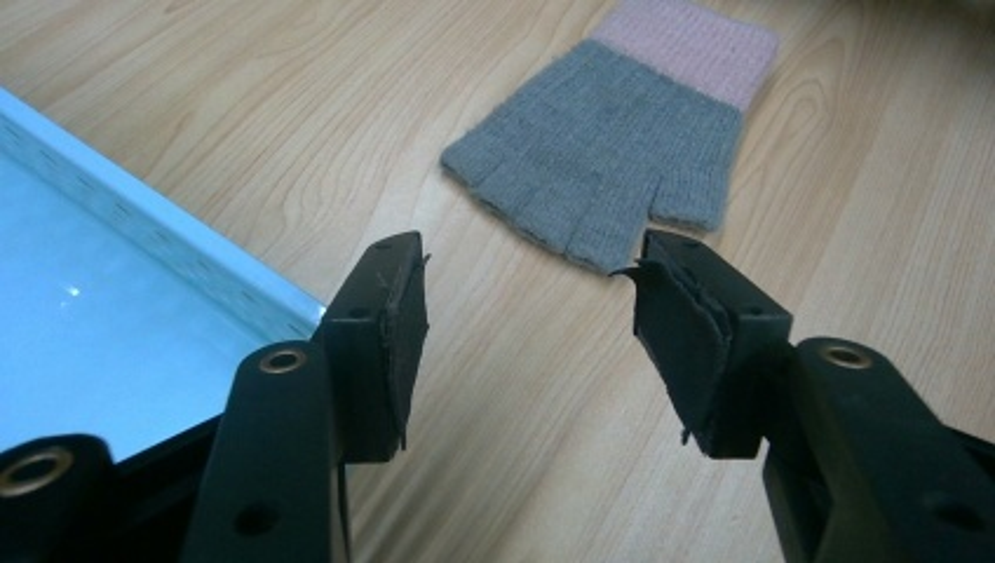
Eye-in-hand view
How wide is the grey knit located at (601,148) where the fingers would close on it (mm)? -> 109 millimetres
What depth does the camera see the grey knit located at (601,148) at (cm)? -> 22.5 centimetres
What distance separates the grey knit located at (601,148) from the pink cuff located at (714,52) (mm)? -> 80 millimetres
